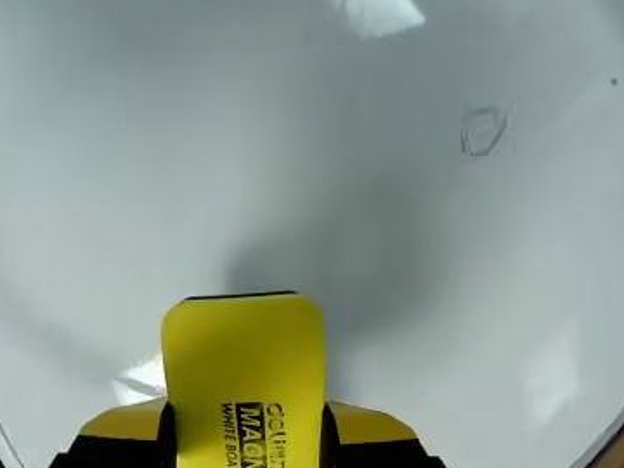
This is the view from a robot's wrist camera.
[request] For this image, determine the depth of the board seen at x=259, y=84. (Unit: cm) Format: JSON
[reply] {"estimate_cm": 18.3}
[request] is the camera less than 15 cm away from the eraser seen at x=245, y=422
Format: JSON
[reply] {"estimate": true}
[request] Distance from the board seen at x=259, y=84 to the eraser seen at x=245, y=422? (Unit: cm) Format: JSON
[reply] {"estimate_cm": 16.2}
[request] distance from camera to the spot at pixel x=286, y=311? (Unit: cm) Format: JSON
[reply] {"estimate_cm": 9.6}
